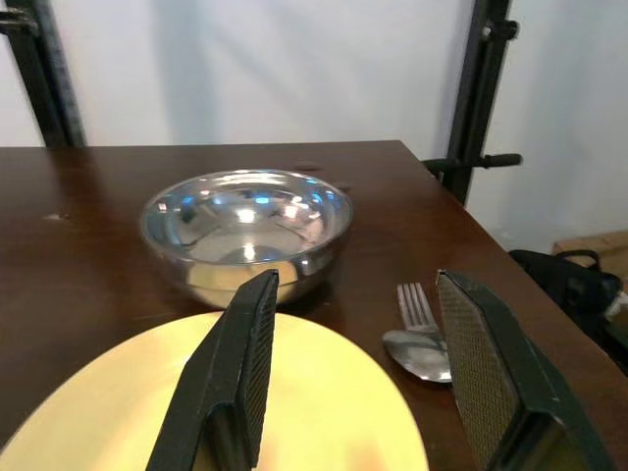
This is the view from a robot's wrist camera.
Q: What's the z-distance of pixel (191, 79) from the camera? Give it in cm. A rough figure will do. Return JSON.
A: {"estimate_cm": 89}
Q: What's the z-distance of the spoon near (422, 355) from the camera? Give it in cm. A rough figure will do. Return JSON.
A: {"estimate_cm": 26}
Q: What's the z-distance of pixel (278, 453) from the camera? Give it in cm. A rough figure will do. Return JSON.
A: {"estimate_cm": 20}
Q: What's the z-distance of pixel (219, 197) from the camera? Give it in cm. A rough figure will do. Return JSON.
A: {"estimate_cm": 35}
Q: What's the z-distance of the fork near (418, 305) from the camera? Give it in cm. A rough figure will do. Return JSON.
A: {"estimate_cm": 31}
